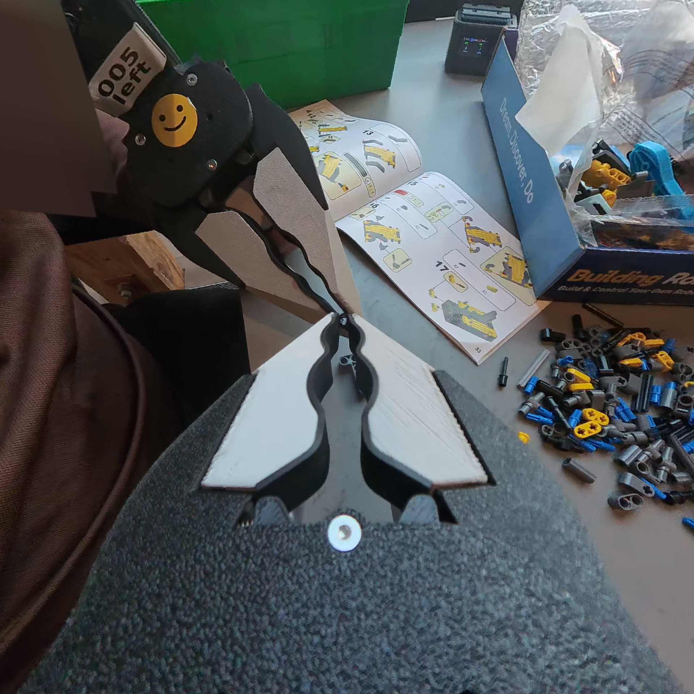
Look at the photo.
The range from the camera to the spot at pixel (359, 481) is 0.184 m.
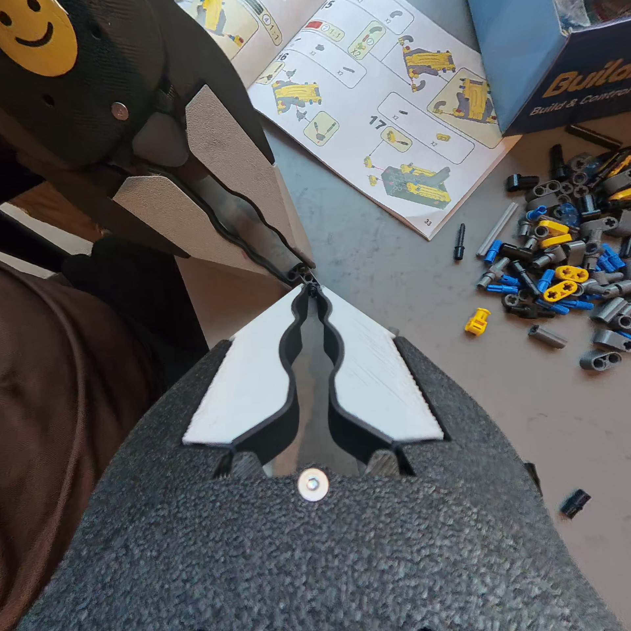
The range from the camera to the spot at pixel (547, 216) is 0.161 m.
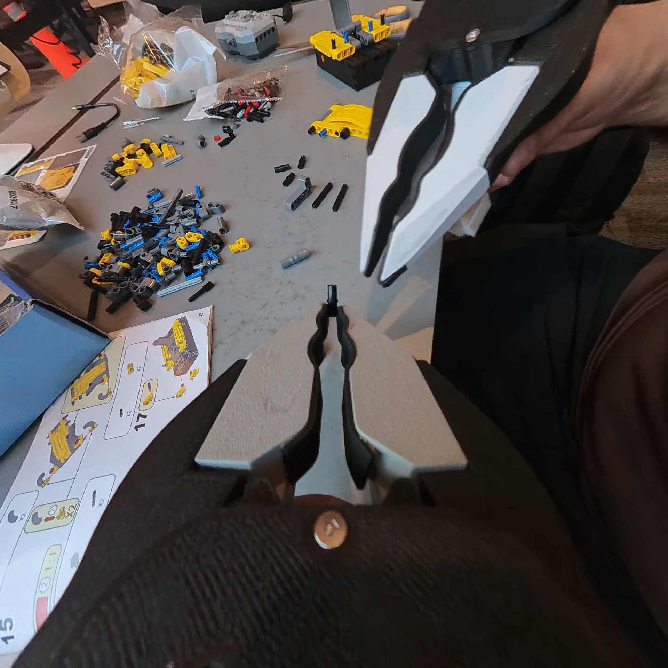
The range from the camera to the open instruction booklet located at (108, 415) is 0.190 m.
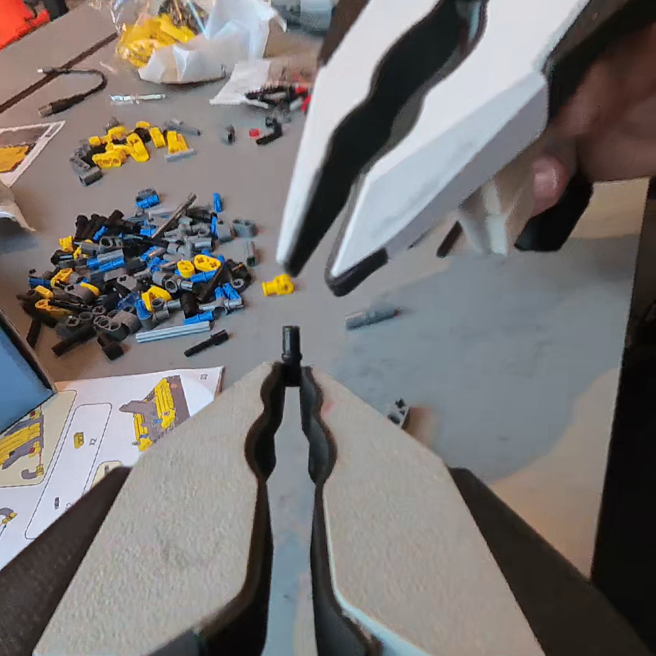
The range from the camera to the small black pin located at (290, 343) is 0.141 m.
